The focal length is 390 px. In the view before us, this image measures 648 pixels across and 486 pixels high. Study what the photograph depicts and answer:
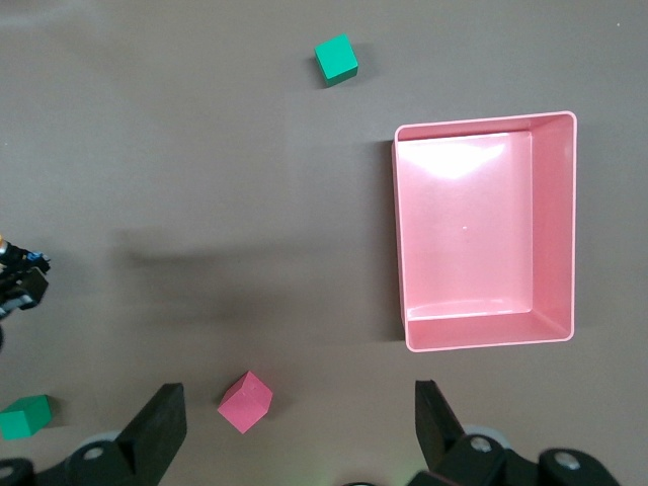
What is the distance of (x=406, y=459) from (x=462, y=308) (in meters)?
0.299

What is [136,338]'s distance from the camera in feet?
2.242

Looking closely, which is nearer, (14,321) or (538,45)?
(538,45)

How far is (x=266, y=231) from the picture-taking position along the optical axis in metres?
0.646

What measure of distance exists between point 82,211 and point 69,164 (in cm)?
7.8

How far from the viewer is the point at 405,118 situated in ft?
2.006

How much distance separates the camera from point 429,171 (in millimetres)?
622

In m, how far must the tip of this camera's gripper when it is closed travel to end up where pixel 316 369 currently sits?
0.543

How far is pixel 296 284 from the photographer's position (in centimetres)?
66.0

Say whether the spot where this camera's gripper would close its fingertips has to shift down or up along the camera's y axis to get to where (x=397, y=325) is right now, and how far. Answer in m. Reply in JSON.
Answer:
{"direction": "down", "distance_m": 0.078}

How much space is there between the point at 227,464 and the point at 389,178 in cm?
59.3

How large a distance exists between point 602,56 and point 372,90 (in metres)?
0.351

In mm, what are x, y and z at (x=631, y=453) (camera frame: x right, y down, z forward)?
(542, 371, 692)

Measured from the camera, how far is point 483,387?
68.1cm

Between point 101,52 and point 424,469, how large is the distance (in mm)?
894

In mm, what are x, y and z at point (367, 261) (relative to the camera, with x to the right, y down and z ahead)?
(67, 28, 650)

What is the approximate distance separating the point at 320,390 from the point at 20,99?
687 millimetres

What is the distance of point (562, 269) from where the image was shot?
22.45 inches

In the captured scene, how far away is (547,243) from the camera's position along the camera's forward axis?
60.2 centimetres

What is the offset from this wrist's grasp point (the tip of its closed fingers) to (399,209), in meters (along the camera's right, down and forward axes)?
(0.112, -0.109, 0.383)

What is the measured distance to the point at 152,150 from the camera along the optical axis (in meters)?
0.629

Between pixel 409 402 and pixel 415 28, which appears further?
pixel 409 402

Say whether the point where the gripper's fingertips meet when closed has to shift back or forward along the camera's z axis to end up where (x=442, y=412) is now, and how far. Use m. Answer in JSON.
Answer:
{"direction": "back", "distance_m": 0.042}

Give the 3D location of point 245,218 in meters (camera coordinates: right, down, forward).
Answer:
(-0.133, -0.043, 0.644)
